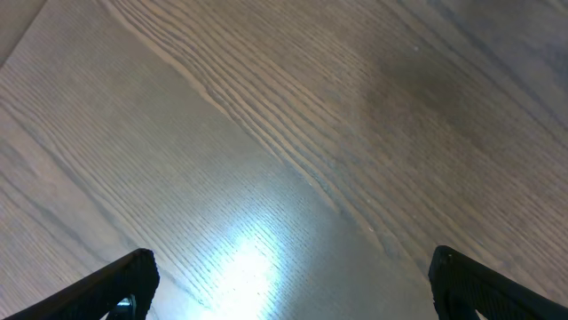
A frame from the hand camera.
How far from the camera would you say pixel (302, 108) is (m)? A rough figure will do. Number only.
0.32
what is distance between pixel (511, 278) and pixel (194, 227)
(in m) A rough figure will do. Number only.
0.34
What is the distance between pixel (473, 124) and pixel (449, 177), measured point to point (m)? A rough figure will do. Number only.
0.06
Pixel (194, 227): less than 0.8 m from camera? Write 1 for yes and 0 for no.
1
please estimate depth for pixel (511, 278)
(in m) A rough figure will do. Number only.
0.28
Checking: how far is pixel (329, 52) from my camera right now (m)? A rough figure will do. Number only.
0.32
